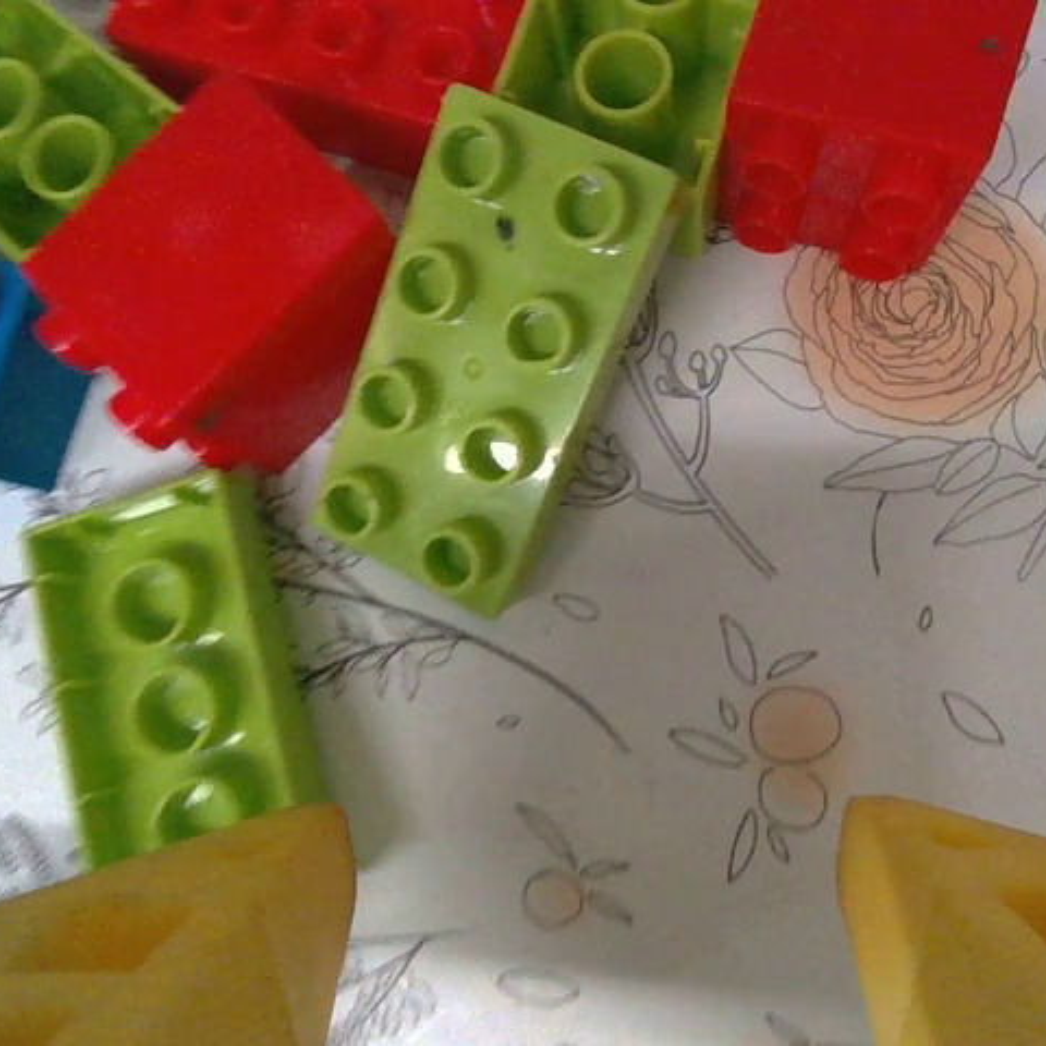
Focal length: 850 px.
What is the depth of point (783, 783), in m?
0.12
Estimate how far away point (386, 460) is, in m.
0.12
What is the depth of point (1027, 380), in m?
0.12
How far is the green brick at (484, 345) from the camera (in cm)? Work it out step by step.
Actual size: about 6.1 cm
Endpoints: (394, 566), (573, 130)
Apparent size = sqrt((573 - 394)^2 + (566 - 130)^2) = 471 px
Distance = focal length * actual size / apparent size = 850 * 6.1 / 471 = 11.0 cm
